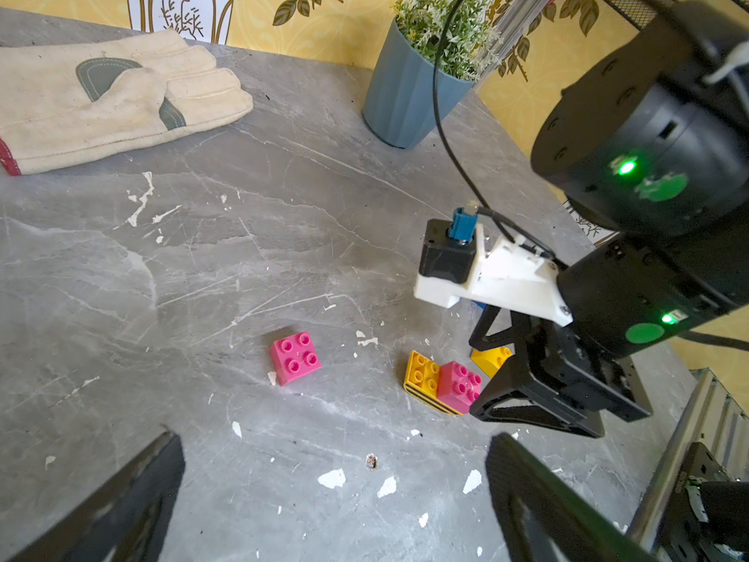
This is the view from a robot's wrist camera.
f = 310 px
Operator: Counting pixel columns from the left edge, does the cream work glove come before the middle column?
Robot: yes
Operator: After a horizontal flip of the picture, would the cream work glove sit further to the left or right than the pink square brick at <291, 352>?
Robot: right
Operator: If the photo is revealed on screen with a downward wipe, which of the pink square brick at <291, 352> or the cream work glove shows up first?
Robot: the cream work glove
